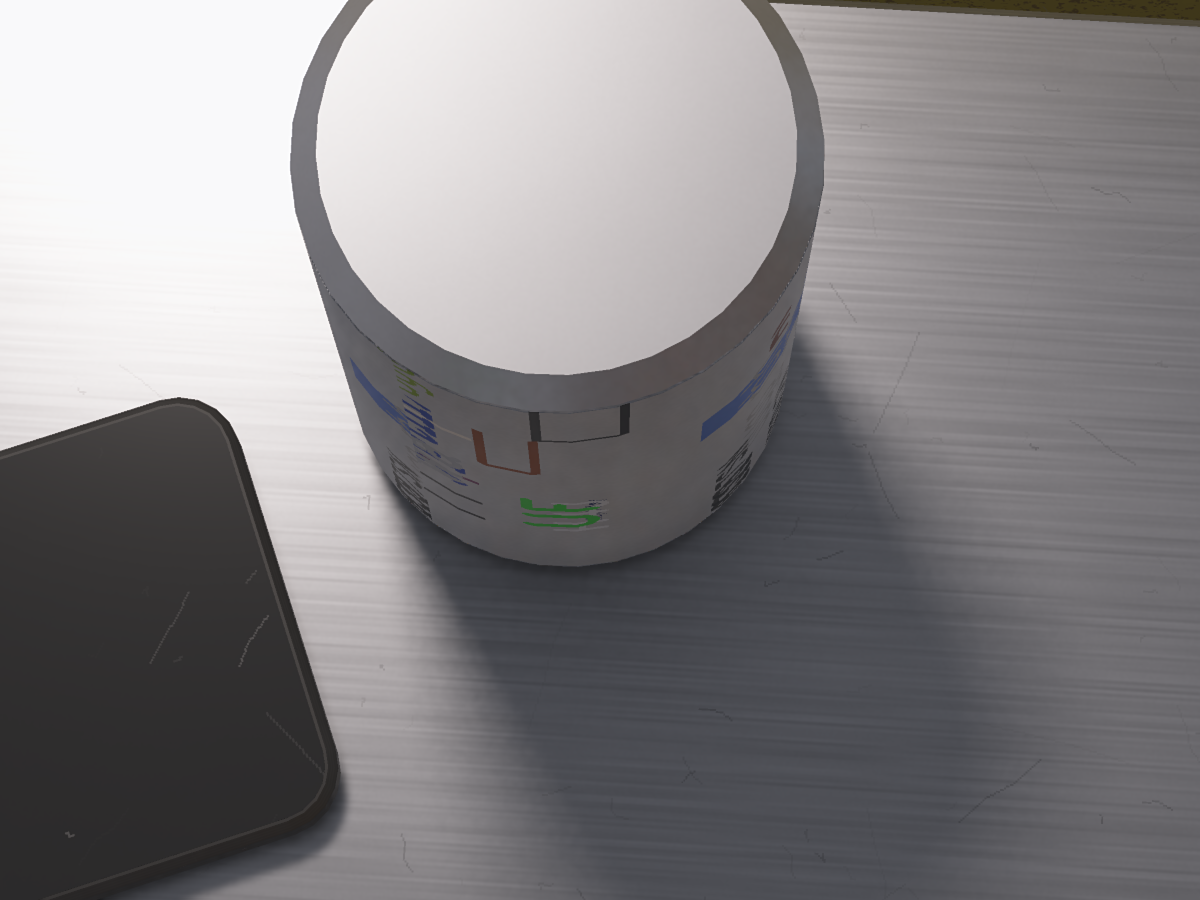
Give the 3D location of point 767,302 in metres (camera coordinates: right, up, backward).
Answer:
(0.023, 0.020, -0.440)

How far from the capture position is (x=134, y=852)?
1.709ft

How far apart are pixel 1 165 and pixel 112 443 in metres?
0.06

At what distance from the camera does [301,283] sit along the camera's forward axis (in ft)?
1.81

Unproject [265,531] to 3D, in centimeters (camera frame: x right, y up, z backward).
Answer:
(-5.5, -1.4, -53.5)

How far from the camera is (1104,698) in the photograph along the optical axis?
0.53 metres

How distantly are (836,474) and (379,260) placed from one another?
13.0cm

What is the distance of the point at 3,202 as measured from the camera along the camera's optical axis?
55.6 cm

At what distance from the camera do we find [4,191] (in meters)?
0.56

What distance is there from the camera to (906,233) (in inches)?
21.82

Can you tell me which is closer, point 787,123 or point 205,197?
point 787,123

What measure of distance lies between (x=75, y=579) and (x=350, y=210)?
0.389ft

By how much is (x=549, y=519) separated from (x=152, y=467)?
0.07 metres

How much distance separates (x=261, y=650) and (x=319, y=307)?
62mm

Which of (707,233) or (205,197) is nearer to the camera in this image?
(707,233)

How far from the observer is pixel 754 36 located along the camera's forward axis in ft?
1.46

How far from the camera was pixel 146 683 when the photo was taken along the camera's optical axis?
52.8 cm

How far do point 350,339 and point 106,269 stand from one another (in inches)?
4.35

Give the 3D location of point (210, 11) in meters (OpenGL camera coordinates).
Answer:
(-0.068, 0.077, -0.565)

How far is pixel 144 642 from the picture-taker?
52.9 centimetres
